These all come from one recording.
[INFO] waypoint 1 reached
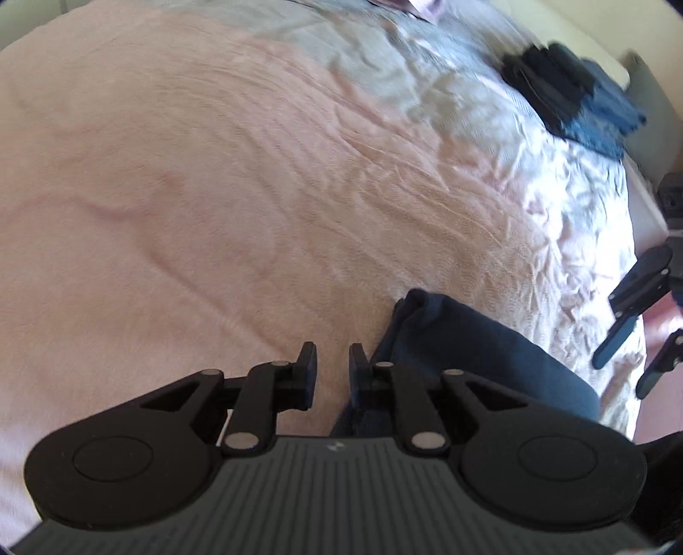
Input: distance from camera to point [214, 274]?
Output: 21.7 cm
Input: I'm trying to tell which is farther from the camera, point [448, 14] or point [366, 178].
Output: Point [448, 14]
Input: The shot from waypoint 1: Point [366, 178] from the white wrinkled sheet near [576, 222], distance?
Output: 30.0 cm
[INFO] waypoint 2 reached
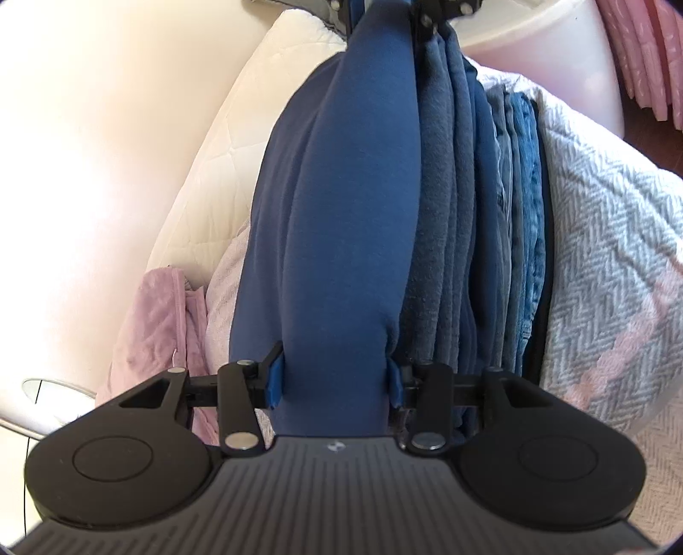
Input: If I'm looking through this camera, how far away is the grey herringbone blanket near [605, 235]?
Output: 17.9 cm
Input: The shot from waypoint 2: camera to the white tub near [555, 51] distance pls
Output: 32.5 cm
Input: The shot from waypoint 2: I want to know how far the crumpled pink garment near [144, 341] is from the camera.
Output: 51.2 cm
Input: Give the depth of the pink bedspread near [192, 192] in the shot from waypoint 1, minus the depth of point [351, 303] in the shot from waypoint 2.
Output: 12.3 cm
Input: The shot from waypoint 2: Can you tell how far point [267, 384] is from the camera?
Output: 9.9 cm
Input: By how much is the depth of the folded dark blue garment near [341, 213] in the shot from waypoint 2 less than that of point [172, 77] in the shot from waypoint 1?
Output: 17.5 cm
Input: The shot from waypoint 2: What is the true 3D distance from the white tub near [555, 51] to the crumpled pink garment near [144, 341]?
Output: 88.0 cm
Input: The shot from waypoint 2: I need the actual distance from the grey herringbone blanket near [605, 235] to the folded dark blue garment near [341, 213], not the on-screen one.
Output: 21.3 cm
